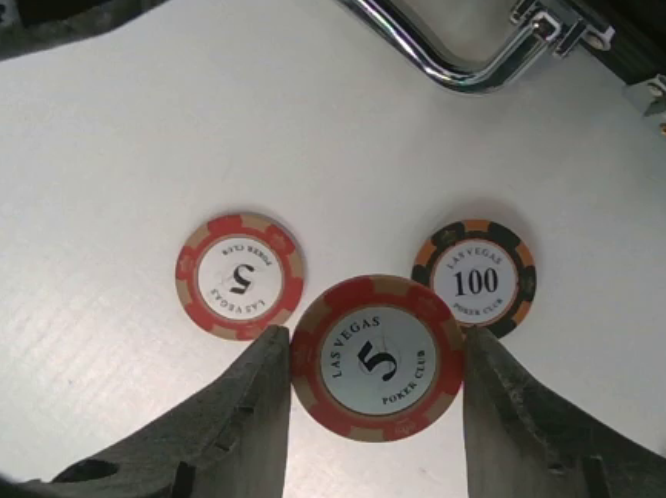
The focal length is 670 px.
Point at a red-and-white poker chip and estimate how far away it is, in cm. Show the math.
Pixel: (379, 337)
Opposite edges: (377, 275), (377, 441)
Size in pixels = 441 - 275 = 166 px
Physical size ~ 3.9 cm
Depth = focal length * physical size / size in pixels = 670 * 3.9 / 166 = 15.7 cm
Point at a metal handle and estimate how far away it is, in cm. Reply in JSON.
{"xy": [551, 25], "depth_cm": 17.9}
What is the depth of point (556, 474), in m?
0.071
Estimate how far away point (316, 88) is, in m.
0.206
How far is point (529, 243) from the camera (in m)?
0.217
